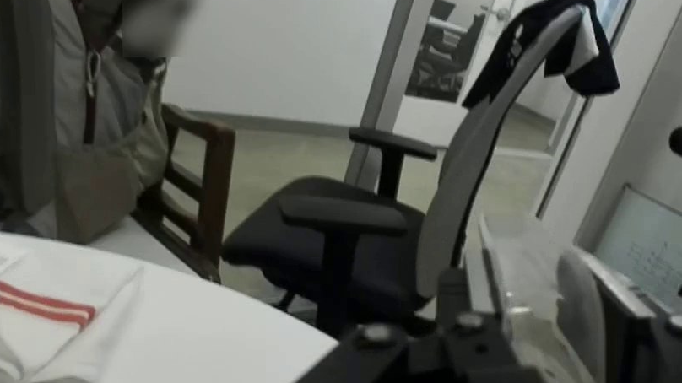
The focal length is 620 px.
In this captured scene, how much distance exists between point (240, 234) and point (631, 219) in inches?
73.04

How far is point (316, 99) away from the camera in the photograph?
3.20 metres

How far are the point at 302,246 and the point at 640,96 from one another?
173.3 centimetres

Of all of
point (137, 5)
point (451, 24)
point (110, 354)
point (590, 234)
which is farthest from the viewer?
point (451, 24)

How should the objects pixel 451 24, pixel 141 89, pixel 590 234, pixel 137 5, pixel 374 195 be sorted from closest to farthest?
pixel 137 5, pixel 141 89, pixel 374 195, pixel 590 234, pixel 451 24

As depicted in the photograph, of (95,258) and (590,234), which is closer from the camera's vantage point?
(95,258)

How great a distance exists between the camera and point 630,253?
249.5 cm

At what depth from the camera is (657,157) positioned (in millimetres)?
2450

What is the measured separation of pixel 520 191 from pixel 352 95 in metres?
1.36

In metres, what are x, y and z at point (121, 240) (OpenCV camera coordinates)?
(-0.358, 0.083, 1.068)

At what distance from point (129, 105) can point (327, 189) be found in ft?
2.35

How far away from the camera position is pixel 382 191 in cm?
170.5

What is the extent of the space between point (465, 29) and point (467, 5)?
0.15 meters

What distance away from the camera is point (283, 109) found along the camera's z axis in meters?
3.11

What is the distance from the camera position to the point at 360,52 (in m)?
3.25

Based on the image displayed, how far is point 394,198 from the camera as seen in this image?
171.9cm

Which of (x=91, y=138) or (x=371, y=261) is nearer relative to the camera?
(x=91, y=138)

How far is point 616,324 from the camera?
0.14 meters

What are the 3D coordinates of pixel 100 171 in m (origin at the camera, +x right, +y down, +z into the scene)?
(-0.355, -0.028, 0.977)

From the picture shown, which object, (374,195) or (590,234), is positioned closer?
(374,195)

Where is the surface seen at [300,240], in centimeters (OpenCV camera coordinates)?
(-8.2, 10.5, 132.3)

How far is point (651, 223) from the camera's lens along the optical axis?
240.4 centimetres

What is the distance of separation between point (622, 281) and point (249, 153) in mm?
3009
